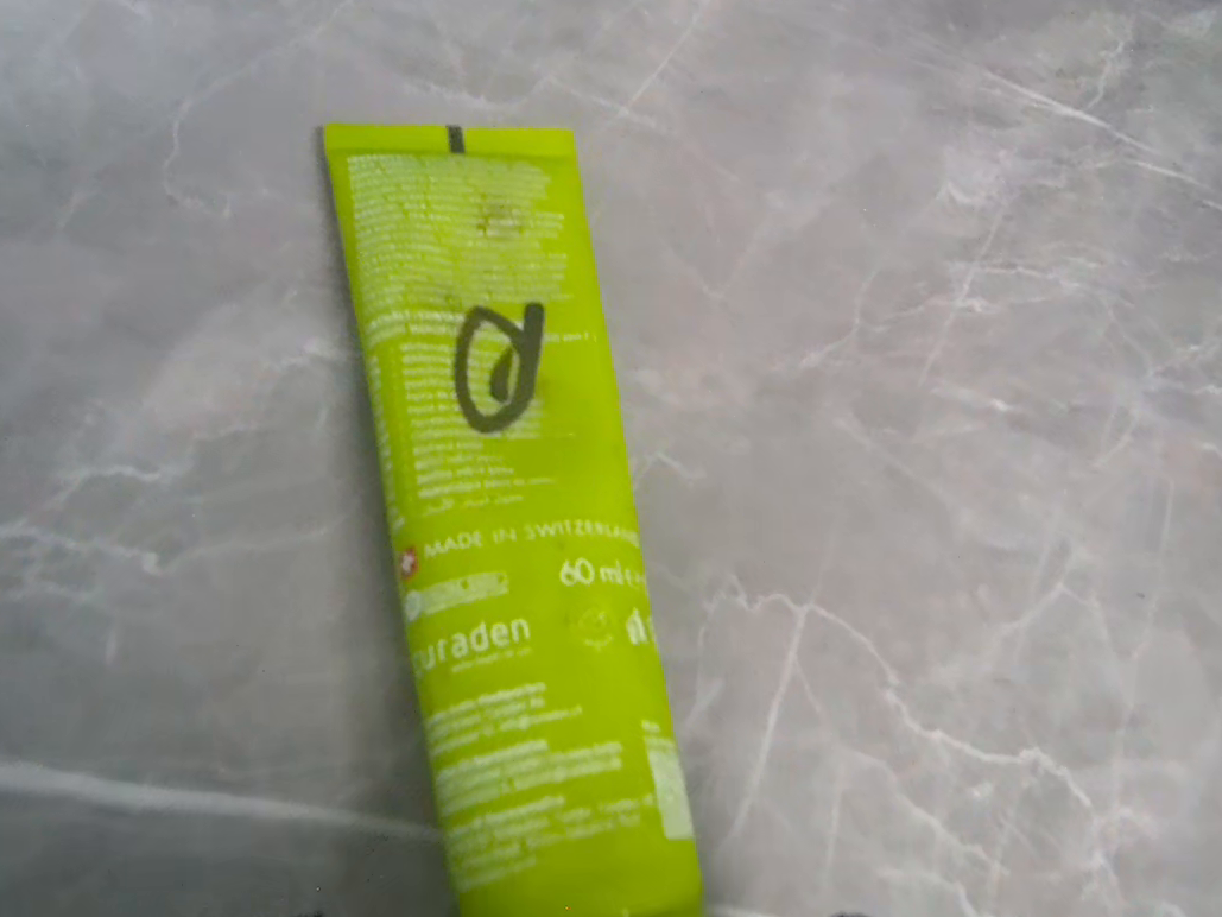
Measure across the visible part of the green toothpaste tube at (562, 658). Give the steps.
True size ≈ 3.0 cm
Endpoints: (414, 683), (655, 643)
Apparent size = √((655 − 414)² + (683 − 643)²) = 244 px
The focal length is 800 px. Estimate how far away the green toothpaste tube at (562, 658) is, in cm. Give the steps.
Depth = focal length × true size ÷ apparent size = 800 × 3.0 ÷ 244 = 9.8 cm
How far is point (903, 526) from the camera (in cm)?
14.6
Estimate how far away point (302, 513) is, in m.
0.114
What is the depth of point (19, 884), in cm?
9.0
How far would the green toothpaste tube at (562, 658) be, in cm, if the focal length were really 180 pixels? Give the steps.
Depth = focal length × true size ÷ apparent size = 180 × 3.0 ÷ 244 = 2.2 cm
